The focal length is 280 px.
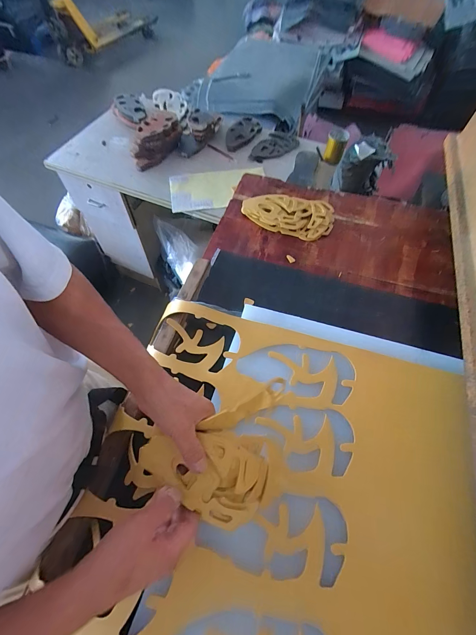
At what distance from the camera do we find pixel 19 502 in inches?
10.31

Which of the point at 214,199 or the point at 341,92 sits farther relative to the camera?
the point at 341,92

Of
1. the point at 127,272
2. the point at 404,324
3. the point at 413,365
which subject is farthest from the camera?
the point at 127,272

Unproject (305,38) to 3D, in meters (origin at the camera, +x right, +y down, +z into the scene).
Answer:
(0.500, -2.061, 2.105)

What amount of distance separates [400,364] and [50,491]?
0.539 m

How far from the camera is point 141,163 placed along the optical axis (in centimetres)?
105.5

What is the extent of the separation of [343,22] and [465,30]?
712 millimetres

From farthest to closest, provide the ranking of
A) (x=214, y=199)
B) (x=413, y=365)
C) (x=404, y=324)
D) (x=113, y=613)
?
(x=214, y=199) > (x=404, y=324) > (x=413, y=365) > (x=113, y=613)

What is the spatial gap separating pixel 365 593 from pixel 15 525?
41.1 cm

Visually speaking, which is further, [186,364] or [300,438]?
[186,364]

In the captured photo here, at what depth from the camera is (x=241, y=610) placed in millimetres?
360

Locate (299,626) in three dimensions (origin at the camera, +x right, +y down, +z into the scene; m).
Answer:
(0.076, 0.380, 0.350)

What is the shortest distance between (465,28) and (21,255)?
257.9 centimetres

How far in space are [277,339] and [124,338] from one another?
28.8 centimetres

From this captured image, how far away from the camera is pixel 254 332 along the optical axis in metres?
0.558

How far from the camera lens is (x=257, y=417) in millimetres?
473

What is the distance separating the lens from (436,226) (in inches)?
28.75

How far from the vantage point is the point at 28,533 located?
0.930 feet

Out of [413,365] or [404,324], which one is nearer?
[413,365]

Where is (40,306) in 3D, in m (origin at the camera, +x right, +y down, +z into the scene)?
(-0.246, -0.014, 0.355)

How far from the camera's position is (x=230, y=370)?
0.516 m

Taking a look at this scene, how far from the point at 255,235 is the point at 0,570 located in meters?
0.696

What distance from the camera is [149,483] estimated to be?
42.0 centimetres
